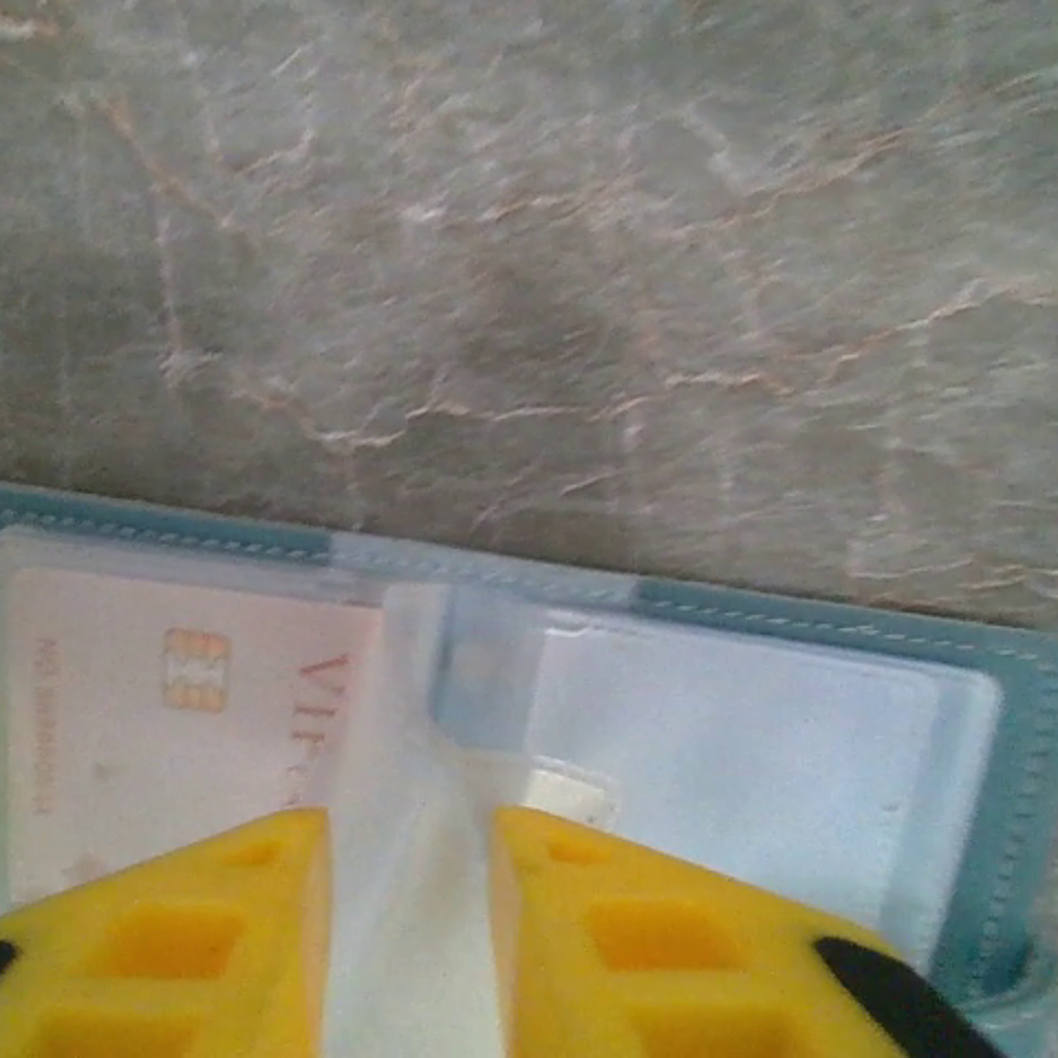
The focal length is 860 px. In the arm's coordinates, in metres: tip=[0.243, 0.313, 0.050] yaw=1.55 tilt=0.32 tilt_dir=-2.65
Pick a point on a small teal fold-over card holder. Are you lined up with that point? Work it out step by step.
Small teal fold-over card holder: at (995, 970)
Spot straight below the gripper: (439, 748)
Offset right in the image ≈ 0.080 m
Offset up in the image ≈ -0.035 m
Image right, in the arm's axes = (cos(yaw), sin(yaw)) = (cos(1.55), sin(1.55)) = (0.021, 1.000)
Image up, in the arm's axes = (-sin(yaw), cos(yaw)) = (-1.000, 0.021)
Move = offset right × image right + offset up × image up = 0.080 × (0.021, 1.000) + (-0.035) × (-1.000, 0.021) = (0.037, 0.079) m
New position = tip + move = (0.243, 0.313) + (0.037, 0.079) = (0.280, 0.392) m
Distance to move = √(0.037² + 0.079²) = 0.087 m
Lined up (within 0.02 m)? 0.087 ≥ 0.02, so no
